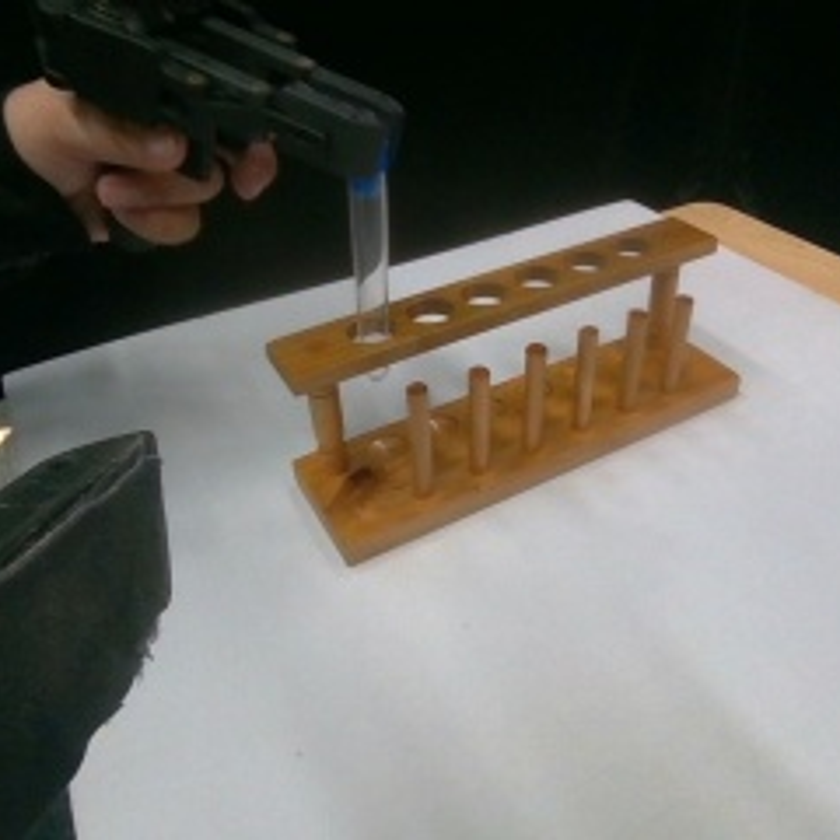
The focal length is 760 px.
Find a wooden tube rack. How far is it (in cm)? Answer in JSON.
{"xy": [428, 467], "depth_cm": 34.8}
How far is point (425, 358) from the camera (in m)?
0.47
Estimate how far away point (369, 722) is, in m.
0.28
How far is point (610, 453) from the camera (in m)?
0.40
